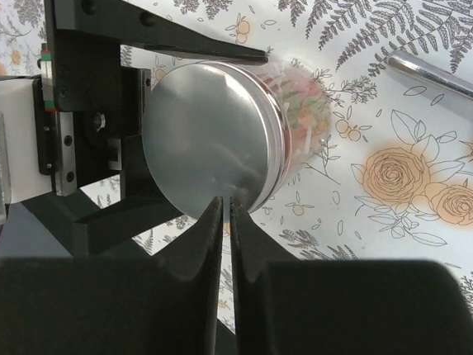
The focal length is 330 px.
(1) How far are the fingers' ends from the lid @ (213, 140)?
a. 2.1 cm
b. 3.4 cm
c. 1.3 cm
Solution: b. 3.4 cm
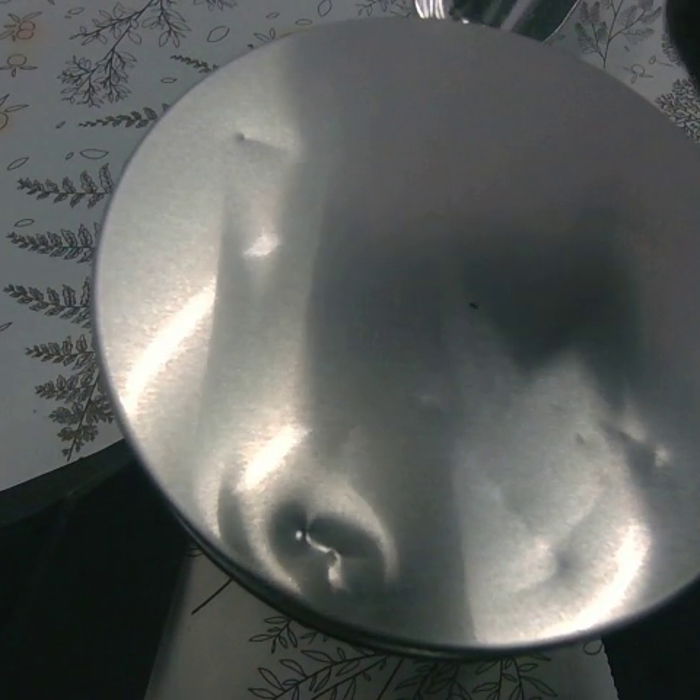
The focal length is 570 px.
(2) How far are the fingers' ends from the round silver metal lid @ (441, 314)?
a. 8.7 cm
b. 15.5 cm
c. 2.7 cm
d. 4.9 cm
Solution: a. 8.7 cm
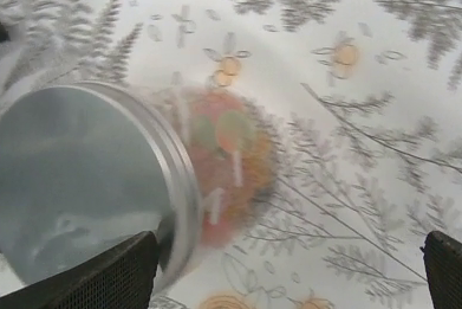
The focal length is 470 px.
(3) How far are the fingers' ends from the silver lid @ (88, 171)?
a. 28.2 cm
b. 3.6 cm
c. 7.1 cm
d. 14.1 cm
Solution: c. 7.1 cm
